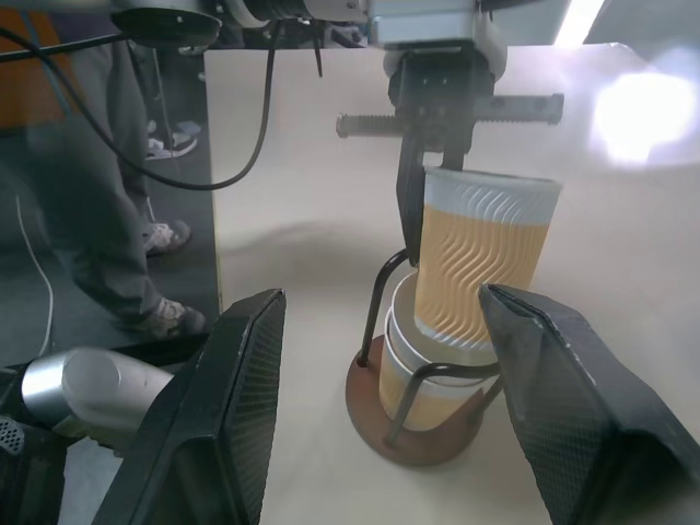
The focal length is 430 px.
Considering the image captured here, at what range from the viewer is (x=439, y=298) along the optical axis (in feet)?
0.675

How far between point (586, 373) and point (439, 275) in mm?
137

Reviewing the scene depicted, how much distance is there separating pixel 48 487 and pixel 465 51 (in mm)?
420

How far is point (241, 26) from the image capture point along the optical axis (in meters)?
0.293

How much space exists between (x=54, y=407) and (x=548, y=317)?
16.43 inches

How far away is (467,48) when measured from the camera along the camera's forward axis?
0.187m

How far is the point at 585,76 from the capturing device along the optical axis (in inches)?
29.22

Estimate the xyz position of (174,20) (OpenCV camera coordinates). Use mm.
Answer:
(-108, -154, 271)

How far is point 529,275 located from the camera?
0.191m

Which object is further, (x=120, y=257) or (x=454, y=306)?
(x=120, y=257)

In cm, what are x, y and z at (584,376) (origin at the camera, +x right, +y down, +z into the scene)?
(3.6, 1.7, 6.4)

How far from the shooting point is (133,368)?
43.9cm

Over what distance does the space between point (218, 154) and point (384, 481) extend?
0.388 metres

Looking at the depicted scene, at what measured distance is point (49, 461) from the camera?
348 mm

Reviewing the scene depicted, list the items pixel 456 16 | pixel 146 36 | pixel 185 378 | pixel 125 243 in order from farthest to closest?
1. pixel 125 243
2. pixel 146 36
3. pixel 456 16
4. pixel 185 378

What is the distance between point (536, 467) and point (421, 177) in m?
0.165

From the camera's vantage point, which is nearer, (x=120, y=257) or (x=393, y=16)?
(x=393, y=16)

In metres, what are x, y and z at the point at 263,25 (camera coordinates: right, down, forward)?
(-0.057, -0.166, 0.300)

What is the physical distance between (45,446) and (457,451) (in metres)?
0.328

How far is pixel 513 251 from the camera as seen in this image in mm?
182

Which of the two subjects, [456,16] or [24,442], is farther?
[24,442]

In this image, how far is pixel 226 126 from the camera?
538 mm

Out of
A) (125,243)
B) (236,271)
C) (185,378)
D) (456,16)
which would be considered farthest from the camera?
(125,243)
